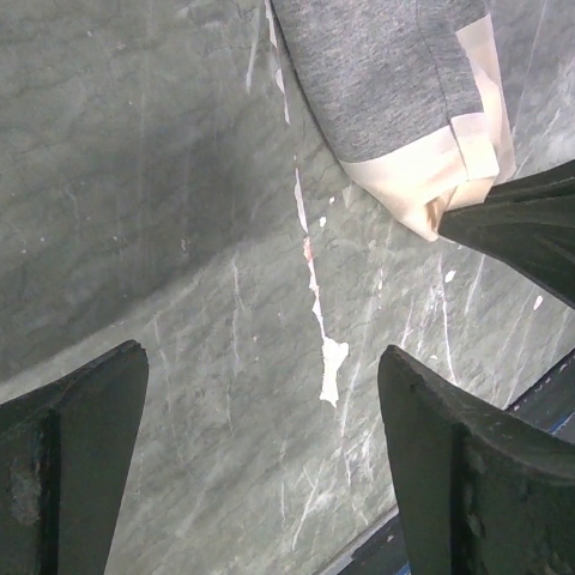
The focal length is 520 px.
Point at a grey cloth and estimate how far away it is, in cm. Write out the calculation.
Position in the image: (376, 50)
Opposite edges: (301, 81), (473, 81)
Apparent span = 473 - 301 = 172 px
Real span ≈ 6.0 cm
Depth = focal length · real span / apparent span = 520 · 6.0 / 172 = 18.1 cm
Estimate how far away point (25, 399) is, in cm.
9.9
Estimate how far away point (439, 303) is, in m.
0.268
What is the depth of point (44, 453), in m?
0.085
